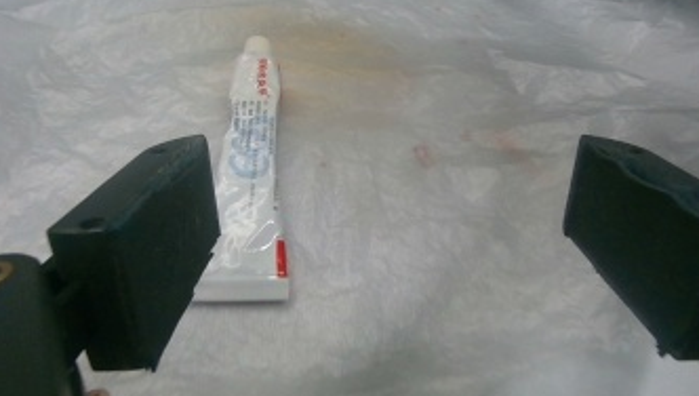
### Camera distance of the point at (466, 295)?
~166 millimeters

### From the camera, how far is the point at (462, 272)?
~173 millimeters

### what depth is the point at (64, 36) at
~223 millimeters

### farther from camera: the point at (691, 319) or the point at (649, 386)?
the point at (649, 386)

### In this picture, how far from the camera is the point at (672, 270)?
~72 millimeters

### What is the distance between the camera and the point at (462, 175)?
~203 millimeters

